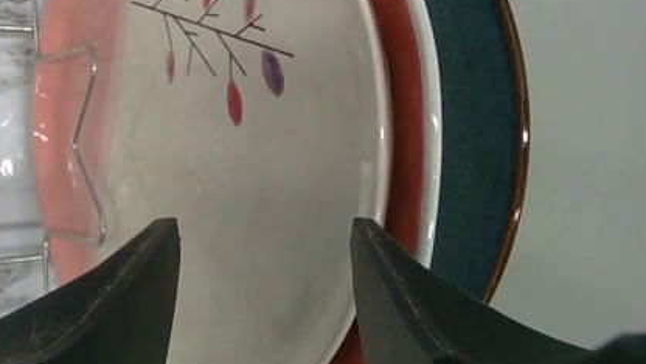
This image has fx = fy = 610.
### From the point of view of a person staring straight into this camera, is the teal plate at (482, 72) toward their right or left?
left

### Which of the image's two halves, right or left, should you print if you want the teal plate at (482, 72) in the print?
right

